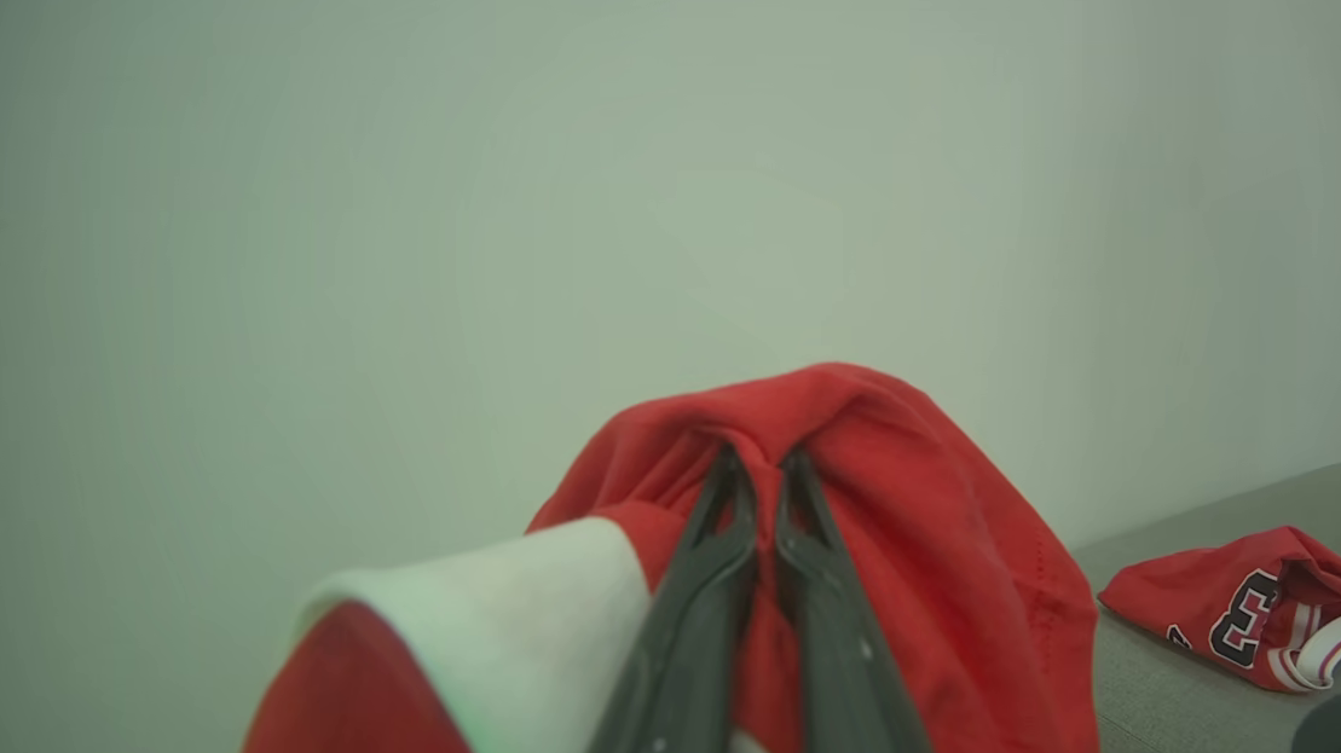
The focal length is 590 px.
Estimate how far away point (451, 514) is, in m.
0.52
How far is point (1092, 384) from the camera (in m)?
0.82
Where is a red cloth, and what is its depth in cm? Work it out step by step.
Pixel: (1241, 598)
Edge pixels: (1214, 663), (1283, 527)
Size in pixels = √((1283 - 1214)² + (663 - 527)²) = 153 px
Physical size ≈ 12.8 cm
Distance = focal length · physical size / size in pixels = 590 · 12.8 / 153 = 49.4 cm
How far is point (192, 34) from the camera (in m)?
0.39
